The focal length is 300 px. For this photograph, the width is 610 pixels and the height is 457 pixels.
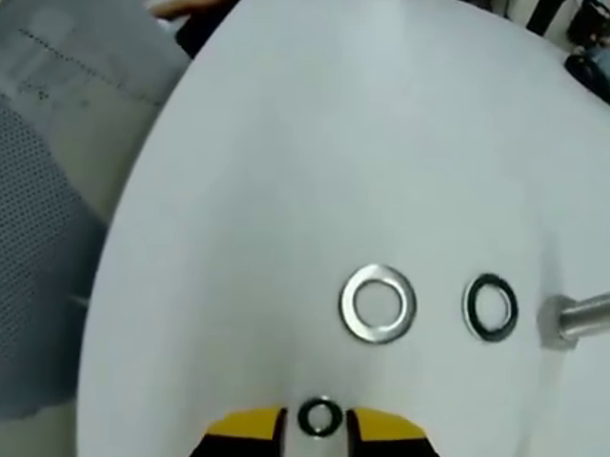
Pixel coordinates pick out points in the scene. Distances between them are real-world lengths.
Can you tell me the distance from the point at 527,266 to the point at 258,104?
185 mm

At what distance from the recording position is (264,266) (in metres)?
0.14

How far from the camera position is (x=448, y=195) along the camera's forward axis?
0.15m

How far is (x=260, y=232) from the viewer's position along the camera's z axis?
14.3 cm

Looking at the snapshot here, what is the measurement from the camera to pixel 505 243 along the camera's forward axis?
0.458 feet

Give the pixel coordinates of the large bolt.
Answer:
(602,312)

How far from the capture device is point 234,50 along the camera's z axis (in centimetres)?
21.2

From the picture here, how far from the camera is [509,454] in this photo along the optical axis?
0.306 ft

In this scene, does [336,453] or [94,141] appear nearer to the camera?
[336,453]

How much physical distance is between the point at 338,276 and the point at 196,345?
72 mm

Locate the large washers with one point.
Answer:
(376, 301)

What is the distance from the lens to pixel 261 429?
0.08 metres

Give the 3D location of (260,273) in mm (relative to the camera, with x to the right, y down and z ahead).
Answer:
(-20, 20, 135)

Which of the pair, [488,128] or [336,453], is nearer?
[336,453]

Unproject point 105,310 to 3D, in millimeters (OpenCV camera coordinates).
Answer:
(-105, 38, 129)

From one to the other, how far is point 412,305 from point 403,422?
5.4 cm

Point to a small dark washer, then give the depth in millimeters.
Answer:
[321, 419], 108 millimeters

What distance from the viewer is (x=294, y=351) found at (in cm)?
12.0

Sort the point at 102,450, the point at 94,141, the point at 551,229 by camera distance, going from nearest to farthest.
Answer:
the point at 102,450, the point at 551,229, the point at 94,141

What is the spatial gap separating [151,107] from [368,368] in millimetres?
235
